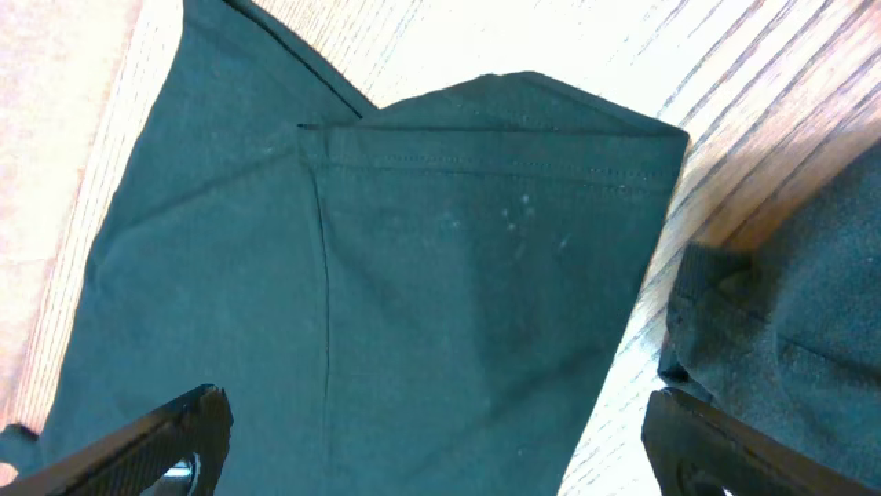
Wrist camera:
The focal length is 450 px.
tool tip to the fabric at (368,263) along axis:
133 millimeters
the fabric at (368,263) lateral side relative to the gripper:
left
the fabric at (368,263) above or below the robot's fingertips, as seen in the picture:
above
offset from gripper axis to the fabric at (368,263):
left by 36 millimeters / down by 32 millimeters
